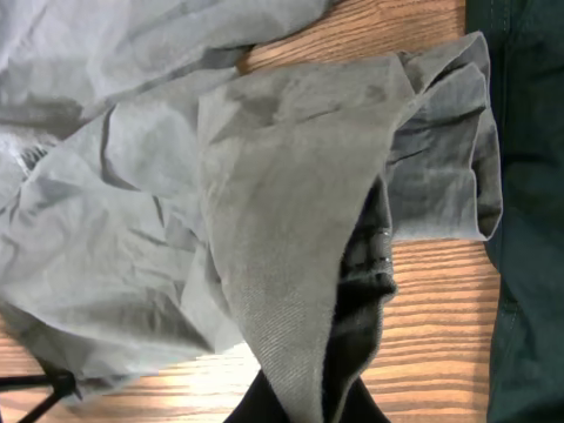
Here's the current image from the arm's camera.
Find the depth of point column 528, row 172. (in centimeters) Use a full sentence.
Point column 528, row 172 is at a depth of 19.6 cm.
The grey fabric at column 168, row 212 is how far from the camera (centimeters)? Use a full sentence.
Seen from the camera, the grey fabric at column 168, row 212 lies at a depth of 29.4 cm.
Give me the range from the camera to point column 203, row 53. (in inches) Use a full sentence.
Point column 203, row 53 is at a depth of 9.5 in.
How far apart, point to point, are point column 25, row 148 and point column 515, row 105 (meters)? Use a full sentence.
The estimated distance from point column 515, row 105 to point column 25, row 148 is 0.354 m.
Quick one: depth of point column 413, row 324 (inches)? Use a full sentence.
Seen from the camera, point column 413, row 324 lies at a depth of 10.2 in.
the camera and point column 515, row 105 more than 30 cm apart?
Nope
